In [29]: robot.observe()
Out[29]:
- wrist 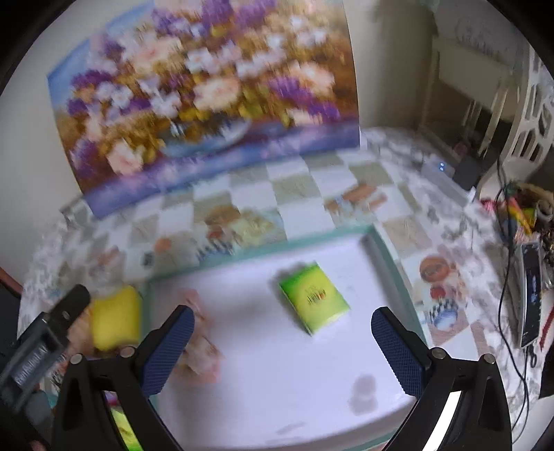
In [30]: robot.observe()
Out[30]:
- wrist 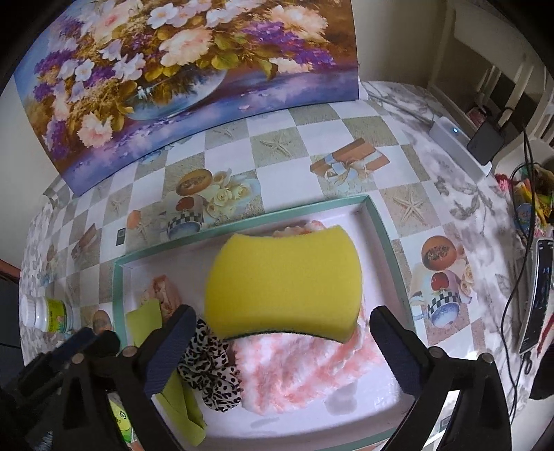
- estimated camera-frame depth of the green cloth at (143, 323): 16.2 centimetres
